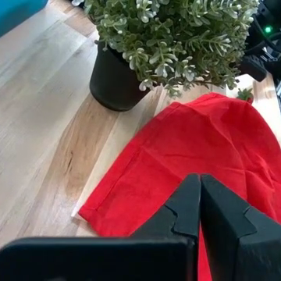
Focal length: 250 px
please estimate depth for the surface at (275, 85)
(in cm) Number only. 68.8
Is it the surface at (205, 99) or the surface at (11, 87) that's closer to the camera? surface at (11, 87)
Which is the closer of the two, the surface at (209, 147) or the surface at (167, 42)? surface at (167, 42)
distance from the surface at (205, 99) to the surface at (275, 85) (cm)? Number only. 40.2
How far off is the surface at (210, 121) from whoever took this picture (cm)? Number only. 35.7
